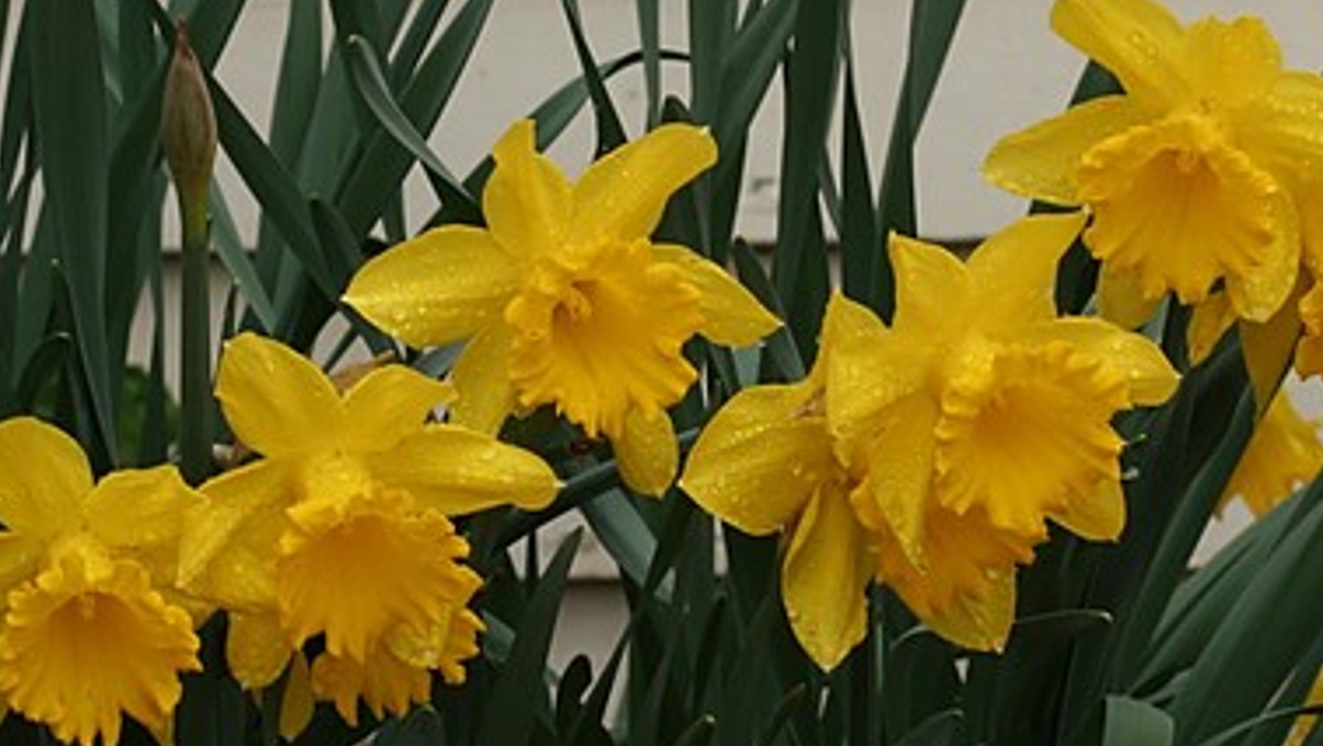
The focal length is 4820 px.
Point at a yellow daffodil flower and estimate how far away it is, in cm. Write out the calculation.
Location: (568, 295)
Edges: (358, 271), (775, 327)
Size in the image = √((775 - 358)² + (327 - 271)²) = 421 px
Physical size ≈ 9.5 cm
Depth = focal length × physical size / size in the image = 4820 × 9.5 / 421 = 108.8 cm
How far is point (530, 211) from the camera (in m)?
1.090
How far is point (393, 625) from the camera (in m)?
1.072
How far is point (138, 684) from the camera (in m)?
1.060
